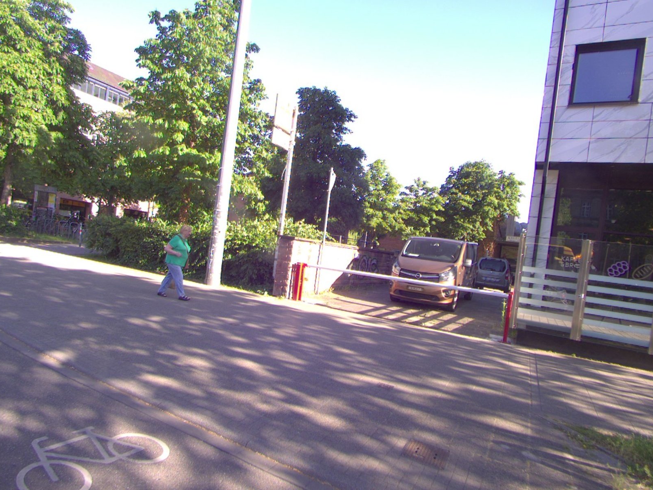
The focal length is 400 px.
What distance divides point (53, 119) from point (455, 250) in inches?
770

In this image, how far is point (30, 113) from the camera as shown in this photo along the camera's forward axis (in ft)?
59.2

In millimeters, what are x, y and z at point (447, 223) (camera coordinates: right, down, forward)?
(10580, -1773, 35480)

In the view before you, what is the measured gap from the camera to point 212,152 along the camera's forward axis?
1425 centimetres

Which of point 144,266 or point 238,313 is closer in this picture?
point 238,313

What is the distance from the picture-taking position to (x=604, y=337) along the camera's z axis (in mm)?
7374

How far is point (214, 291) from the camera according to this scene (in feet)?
33.9

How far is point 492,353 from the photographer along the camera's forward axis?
703 cm

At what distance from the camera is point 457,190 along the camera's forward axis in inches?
1471

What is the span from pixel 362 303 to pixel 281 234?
9.85 ft

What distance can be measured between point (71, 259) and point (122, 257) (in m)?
1.69

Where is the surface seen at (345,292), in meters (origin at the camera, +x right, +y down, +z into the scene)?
(0.57, 1.43, 12.42)

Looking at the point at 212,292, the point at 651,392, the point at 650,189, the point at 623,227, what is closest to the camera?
the point at 651,392

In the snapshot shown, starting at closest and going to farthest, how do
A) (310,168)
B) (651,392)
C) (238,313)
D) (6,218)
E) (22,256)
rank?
(651,392) < (238,313) < (22,256) < (6,218) < (310,168)

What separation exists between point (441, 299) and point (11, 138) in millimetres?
19453

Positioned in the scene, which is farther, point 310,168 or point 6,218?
point 310,168

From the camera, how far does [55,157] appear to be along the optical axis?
65.0 feet

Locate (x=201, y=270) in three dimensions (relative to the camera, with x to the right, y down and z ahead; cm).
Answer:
(-393, 79, 1258)

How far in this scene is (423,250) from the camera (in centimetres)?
1304

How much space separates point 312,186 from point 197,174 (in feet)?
39.4

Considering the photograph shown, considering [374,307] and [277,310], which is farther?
[374,307]

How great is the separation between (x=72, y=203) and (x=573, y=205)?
65.2 meters

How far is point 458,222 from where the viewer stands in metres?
34.2
